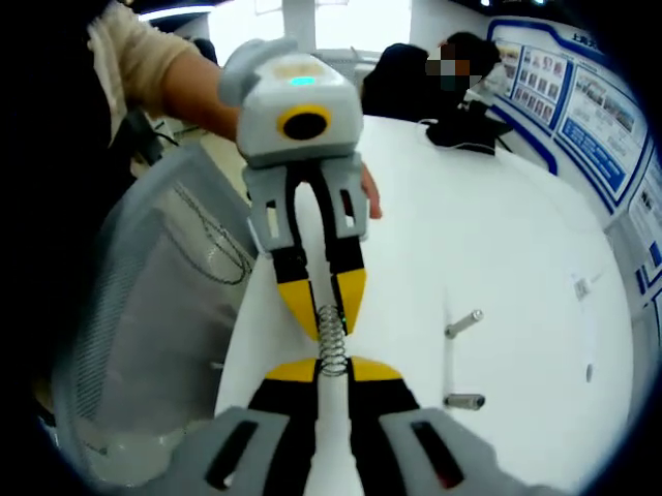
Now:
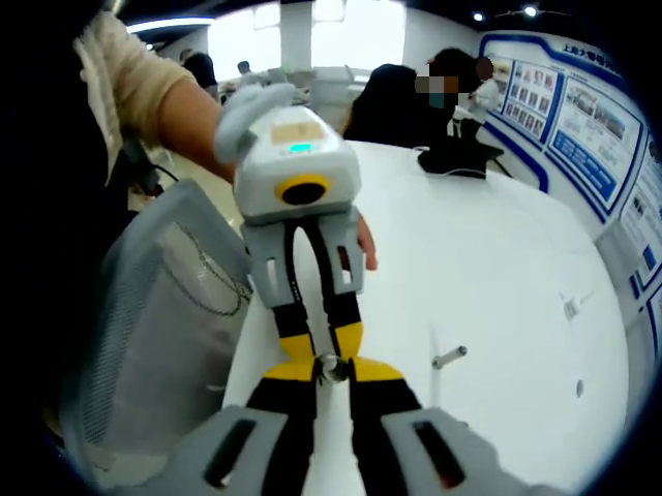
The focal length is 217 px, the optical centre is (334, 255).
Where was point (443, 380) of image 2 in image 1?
[456, 351]
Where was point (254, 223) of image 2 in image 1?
[256, 166]
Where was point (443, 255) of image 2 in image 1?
[453, 223]
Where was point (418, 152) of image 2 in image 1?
[426, 126]
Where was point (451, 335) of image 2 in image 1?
[463, 303]
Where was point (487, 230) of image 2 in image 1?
[497, 203]
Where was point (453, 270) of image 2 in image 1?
[464, 237]
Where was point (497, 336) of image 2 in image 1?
[509, 308]
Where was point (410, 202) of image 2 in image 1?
[418, 171]
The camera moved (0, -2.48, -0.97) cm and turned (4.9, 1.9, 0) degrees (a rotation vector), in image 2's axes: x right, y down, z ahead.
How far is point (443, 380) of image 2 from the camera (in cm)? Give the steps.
Match in image 1: (456, 351)
Lens distortion: too large to triangulate
Estimated depth ≈ 20.1 cm
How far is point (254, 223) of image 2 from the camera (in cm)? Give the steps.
Match in image 1: (256, 166)
Lens distortion: too large to triangulate
Estimated depth ≈ 14.0 cm
